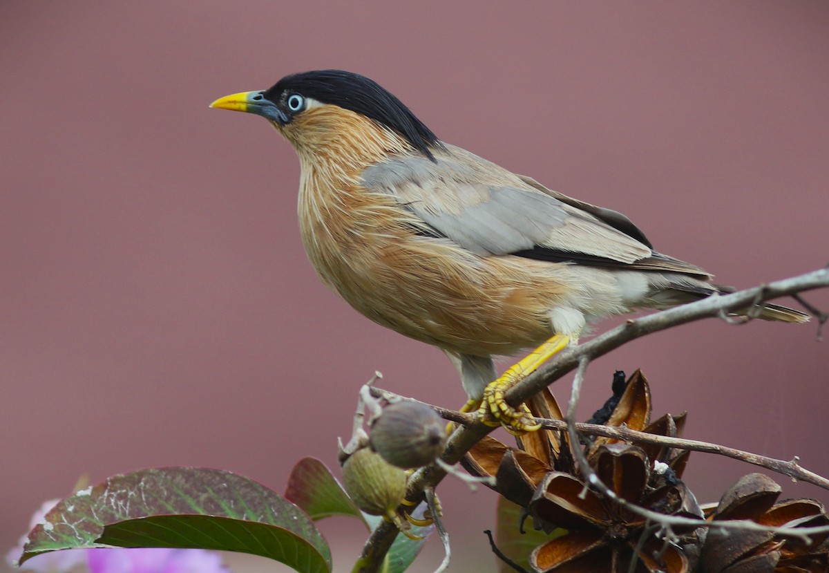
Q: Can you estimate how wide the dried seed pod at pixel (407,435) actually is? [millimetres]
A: 22 millimetres
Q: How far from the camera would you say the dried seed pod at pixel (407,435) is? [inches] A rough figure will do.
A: 16 inches
